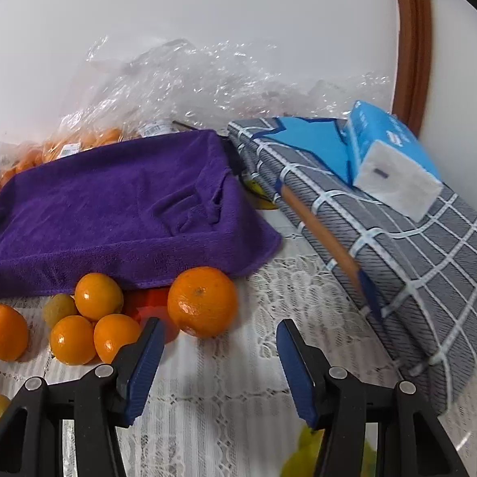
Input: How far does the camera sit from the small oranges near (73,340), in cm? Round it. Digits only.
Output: 12
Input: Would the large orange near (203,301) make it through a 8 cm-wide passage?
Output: yes
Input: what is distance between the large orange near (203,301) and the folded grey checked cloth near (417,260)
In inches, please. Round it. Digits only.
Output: 6
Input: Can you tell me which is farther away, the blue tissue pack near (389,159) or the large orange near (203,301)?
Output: blue tissue pack
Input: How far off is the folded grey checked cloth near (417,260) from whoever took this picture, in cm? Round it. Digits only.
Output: 15
